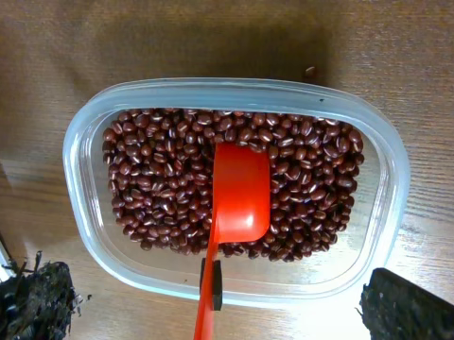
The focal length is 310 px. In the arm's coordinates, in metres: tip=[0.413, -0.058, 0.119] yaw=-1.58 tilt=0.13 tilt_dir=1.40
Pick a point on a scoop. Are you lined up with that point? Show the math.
Scoop: at (240, 171)
Where the gripper would land: (239, 191)
Error right in the image ≈ 0.000 m
Error up in the image ≈ 0.008 m
Image right, in the arm's axes = (cos(yaw), sin(yaw)) = (cos(-1.58), sin(-1.58)) = (-0.009, -1.000)
Image up, in the arm's axes = (-sin(yaw), cos(yaw)) = (1.000, -0.009)
Move = error right × image right + error up × image up = 0.000 × (-0.009, -1.000) + 0.008 × (1.000, -0.009) = (0.008, 0.000) m
Goal = tip + move = (0.413, -0.058) + (0.008, 0.000) = (0.421, -0.058) m
Length of the move = √(0.008² + 0.000²) = 0.008 m
Lined up (within 0.02 m)? 0.008 < 0.02, so yes
